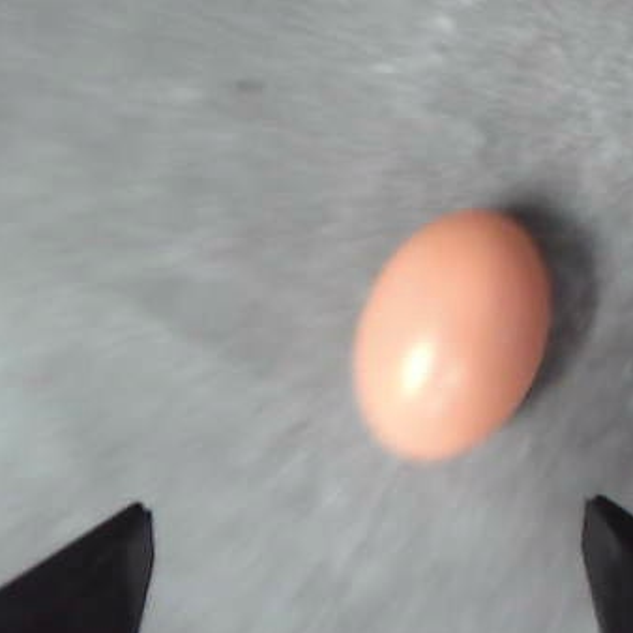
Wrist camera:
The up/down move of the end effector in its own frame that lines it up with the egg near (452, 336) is 2 millimetres up.
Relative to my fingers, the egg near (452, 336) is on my right.
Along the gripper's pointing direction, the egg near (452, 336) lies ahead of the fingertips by 70 millimetres.
